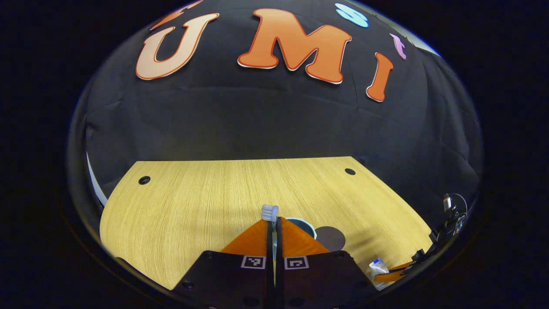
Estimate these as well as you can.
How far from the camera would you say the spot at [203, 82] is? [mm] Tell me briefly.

The range from the camera to the spot at [203, 82] is 327 mm.

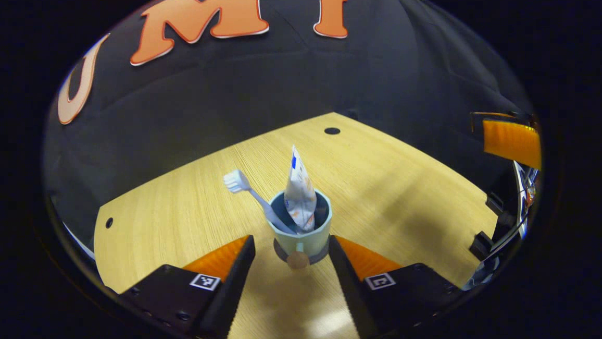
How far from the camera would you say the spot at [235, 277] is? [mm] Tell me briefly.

The range from the camera to the spot at [235, 277] is 76 mm.

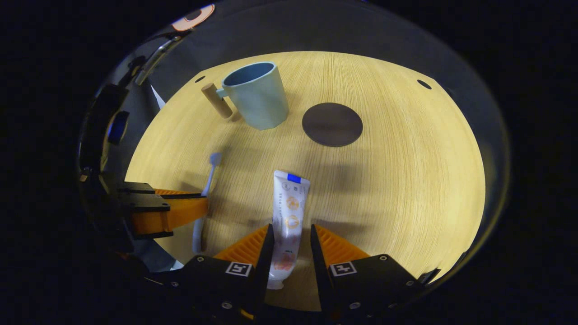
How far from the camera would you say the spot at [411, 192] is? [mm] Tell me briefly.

The range from the camera to the spot at [411, 192] is 151 mm.

